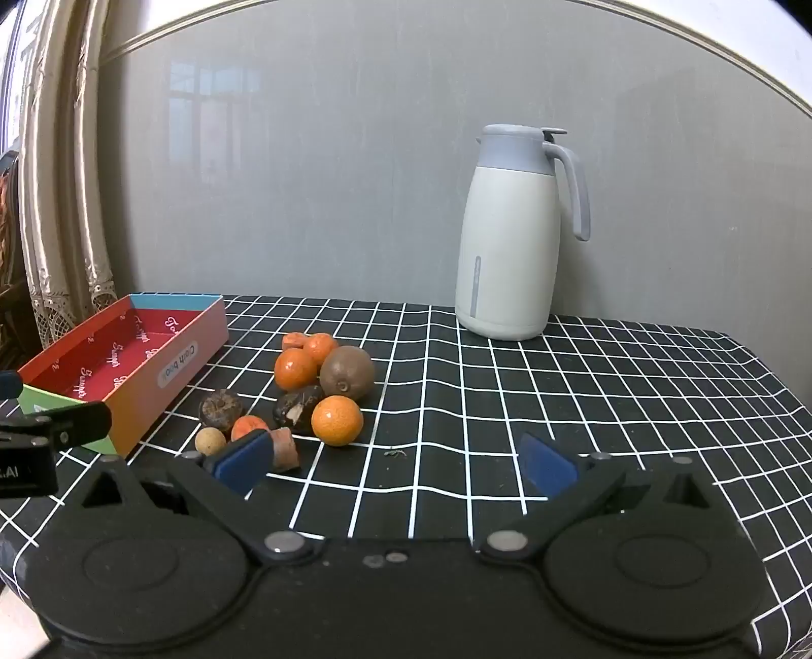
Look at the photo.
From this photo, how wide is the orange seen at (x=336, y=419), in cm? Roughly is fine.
approximately 4 centimeters
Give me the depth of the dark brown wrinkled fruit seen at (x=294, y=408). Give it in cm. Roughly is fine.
approximately 29 centimeters
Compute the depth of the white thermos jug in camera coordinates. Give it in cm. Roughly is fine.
approximately 41 centimeters
